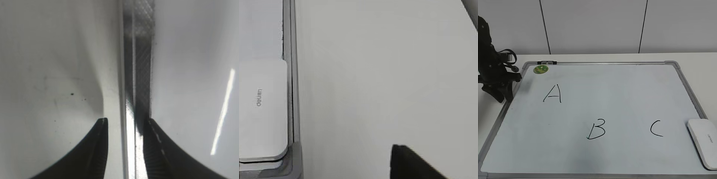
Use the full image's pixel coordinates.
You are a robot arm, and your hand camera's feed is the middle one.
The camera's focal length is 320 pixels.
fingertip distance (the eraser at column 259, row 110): 22.8 cm
